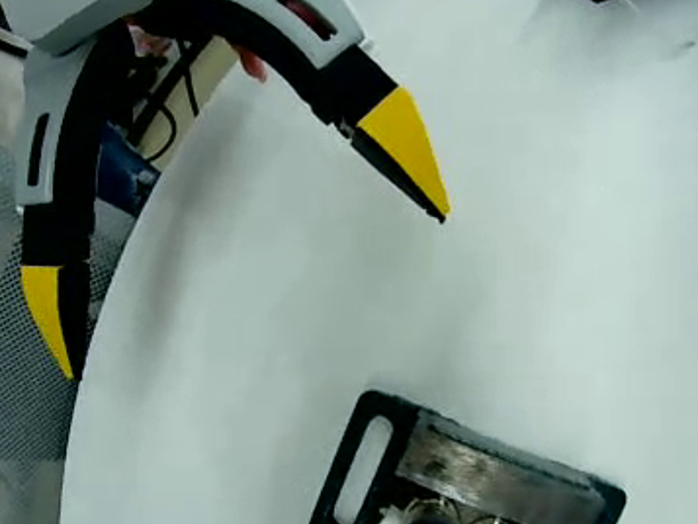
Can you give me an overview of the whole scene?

Your two gripper fingers, black and grey with yellow tips, reach in from the upper left over a white table with a curved edge. At the bottom is a partly visible black-framed object with a handle slot and a worn, metallic-looking inside. Beyond the table's edge on the left are some dark cables, something blue and a grey mesh-like surface.

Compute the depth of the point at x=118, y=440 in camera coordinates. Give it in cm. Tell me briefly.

Estimated at 21.0 cm.

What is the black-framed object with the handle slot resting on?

It is resting on the white table.

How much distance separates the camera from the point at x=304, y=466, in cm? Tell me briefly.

Its depth is about 18.0 cm.

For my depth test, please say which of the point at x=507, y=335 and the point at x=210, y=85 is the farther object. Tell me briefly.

It's the point at x=210, y=85.

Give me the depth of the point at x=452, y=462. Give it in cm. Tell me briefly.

Depth: 12.7 cm.

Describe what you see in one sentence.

A gripper with yellow-tipped black and grey fingers is held over a white table, with a black-framed object that has a handle slot at the bottom of the view.

